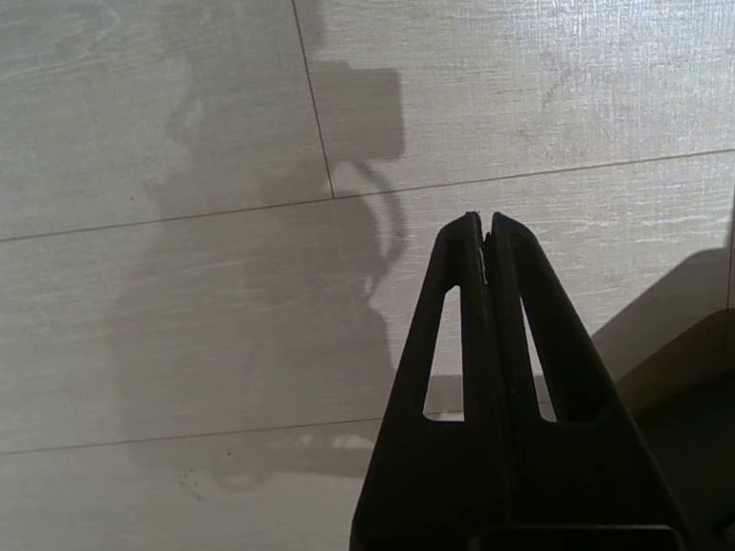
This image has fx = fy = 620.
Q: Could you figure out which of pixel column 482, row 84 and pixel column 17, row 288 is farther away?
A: pixel column 17, row 288
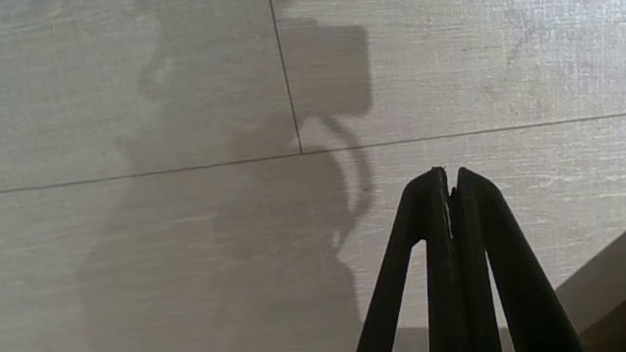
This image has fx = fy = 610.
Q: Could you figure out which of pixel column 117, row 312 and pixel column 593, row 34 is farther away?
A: pixel column 117, row 312
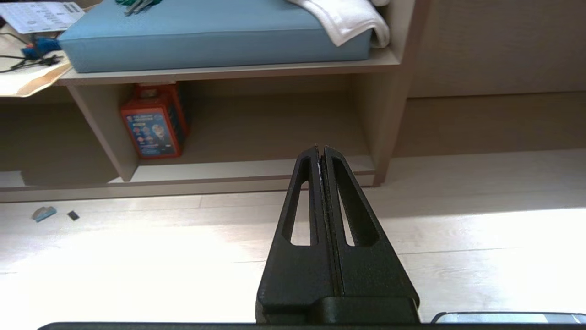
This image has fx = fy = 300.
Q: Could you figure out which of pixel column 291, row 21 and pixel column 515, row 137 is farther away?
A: pixel column 515, row 137
